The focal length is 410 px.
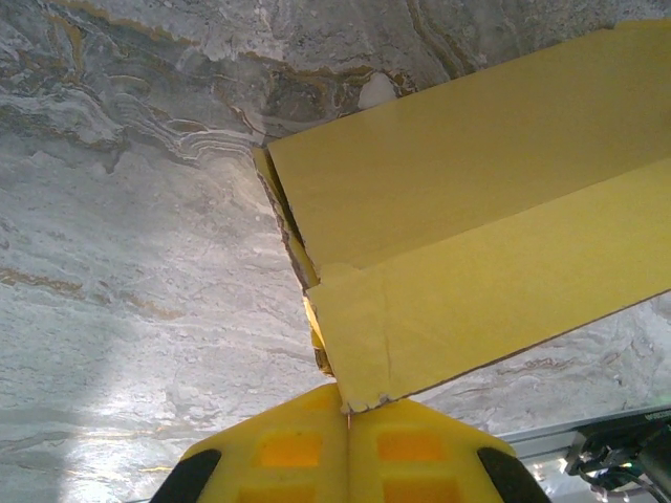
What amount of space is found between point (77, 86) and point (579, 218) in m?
0.195

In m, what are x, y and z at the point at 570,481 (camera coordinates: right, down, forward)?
(0.262, 0.261, 0.463)

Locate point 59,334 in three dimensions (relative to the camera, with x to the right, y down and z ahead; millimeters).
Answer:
(-155, 46, 225)

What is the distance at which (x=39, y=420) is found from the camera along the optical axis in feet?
0.814

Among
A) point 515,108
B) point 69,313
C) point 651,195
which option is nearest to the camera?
point 651,195

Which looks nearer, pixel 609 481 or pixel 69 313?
pixel 69 313

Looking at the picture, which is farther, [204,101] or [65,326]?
[65,326]

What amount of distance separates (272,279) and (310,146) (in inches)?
3.96

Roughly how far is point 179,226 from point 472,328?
0.174 metres

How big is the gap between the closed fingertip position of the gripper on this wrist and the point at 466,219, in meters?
0.050

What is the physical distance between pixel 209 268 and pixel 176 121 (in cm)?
8.0

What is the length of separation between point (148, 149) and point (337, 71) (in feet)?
0.316

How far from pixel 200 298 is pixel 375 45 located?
0.163m

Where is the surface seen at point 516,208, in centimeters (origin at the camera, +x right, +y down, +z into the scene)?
(4.0, -1.0, 9.3)

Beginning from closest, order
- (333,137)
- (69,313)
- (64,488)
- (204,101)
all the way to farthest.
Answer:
(333,137), (204,101), (69,313), (64,488)

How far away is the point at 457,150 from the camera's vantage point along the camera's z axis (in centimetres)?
12.5

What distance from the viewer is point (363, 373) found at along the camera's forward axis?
7.5 cm

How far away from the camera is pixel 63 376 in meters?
0.238

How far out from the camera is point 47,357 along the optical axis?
230 mm

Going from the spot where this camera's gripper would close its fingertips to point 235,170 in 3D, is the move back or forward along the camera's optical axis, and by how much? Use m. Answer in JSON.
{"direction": "forward", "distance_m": 0.114}

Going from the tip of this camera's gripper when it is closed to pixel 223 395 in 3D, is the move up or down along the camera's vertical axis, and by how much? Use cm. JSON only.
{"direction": "down", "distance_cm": 6.1}

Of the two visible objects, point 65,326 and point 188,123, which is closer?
point 188,123

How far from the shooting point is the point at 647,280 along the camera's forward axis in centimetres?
8.5

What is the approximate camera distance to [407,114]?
0.172 metres

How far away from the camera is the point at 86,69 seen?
17.1 cm

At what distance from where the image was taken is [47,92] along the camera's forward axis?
0.172 m

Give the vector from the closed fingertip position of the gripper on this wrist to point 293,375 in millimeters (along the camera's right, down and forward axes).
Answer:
(-34, 50, 189)
